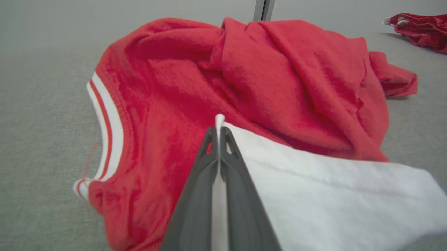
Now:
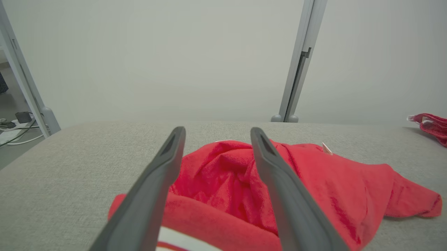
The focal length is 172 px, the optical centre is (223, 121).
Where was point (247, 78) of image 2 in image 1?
out of view
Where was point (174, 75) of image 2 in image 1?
out of view
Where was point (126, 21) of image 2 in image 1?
out of view
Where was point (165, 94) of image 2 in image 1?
[110, 17]
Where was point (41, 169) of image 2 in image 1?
out of view
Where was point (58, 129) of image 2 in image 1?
out of view
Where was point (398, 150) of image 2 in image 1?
[374, 46]
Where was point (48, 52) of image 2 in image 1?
out of view
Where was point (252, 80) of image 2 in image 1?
out of view
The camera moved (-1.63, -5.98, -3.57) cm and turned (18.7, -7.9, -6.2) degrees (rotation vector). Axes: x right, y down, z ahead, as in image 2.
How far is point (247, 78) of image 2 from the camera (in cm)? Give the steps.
Same point in image 1: out of view, so can't triangulate
Depth by eye: about 63.5 cm
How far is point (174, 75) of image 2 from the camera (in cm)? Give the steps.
Same point in image 1: out of view, so can't triangulate
Depth by eye: about 63.4 cm
